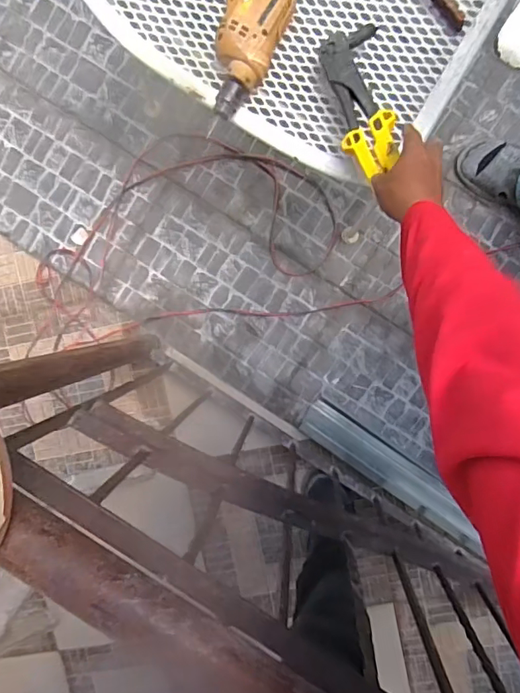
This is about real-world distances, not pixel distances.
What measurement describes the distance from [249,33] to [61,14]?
65.4 centimetres

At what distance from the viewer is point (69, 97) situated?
3.538ft

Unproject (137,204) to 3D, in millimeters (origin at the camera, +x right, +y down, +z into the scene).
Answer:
(-269, -311, 1085)

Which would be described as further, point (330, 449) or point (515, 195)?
point (330, 449)

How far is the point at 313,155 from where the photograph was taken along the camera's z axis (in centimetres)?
70.9

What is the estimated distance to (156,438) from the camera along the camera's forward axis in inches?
25.69

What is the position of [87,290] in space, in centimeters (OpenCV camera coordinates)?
(-39.0, -12.7, 111.8)

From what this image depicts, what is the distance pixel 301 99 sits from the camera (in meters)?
0.715

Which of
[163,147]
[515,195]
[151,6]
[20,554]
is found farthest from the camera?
[163,147]

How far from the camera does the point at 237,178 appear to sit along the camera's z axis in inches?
41.53

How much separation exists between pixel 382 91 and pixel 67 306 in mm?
790

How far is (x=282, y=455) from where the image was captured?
3.624 ft

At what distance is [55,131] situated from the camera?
108.8cm

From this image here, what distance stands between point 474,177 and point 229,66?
568 millimetres

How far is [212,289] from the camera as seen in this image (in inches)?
43.09

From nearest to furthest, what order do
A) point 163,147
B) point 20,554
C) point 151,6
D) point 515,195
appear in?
1. point 20,554
2. point 151,6
3. point 515,195
4. point 163,147

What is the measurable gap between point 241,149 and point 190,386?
0.513 meters

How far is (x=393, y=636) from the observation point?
3.643 ft

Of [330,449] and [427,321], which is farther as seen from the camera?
[330,449]

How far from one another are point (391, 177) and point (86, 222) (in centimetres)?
77.7

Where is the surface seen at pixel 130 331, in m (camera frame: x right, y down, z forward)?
(-0.292, -0.033, 1.109)

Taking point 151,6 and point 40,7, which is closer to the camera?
point 151,6

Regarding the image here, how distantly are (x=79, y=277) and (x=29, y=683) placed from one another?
105.2 cm
